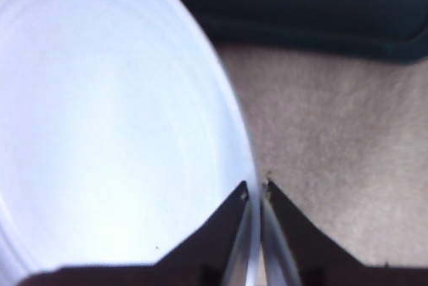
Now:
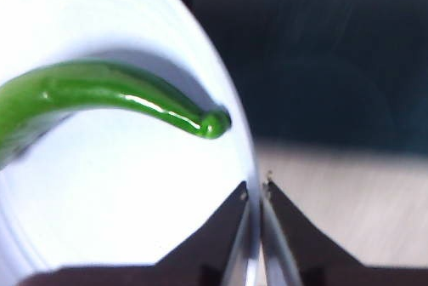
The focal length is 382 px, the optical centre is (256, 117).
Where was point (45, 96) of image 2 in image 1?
out of view
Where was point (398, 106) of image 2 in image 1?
out of view
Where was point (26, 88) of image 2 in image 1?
out of view
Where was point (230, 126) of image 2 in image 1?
moved
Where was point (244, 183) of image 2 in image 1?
on the gripper
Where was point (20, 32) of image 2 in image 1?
out of view
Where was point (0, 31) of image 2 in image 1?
out of view
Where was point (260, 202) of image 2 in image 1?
on the gripper
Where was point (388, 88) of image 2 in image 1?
out of view
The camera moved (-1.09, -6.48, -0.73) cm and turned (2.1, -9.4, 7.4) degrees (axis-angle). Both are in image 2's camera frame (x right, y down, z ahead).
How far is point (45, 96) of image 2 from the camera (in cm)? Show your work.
Match in image 1: out of view, so can't triangulate
Depth by eye ~ 15.3 cm
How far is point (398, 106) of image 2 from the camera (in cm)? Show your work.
Match in image 1: out of view, so can't triangulate
Depth by eye ~ 22.6 cm
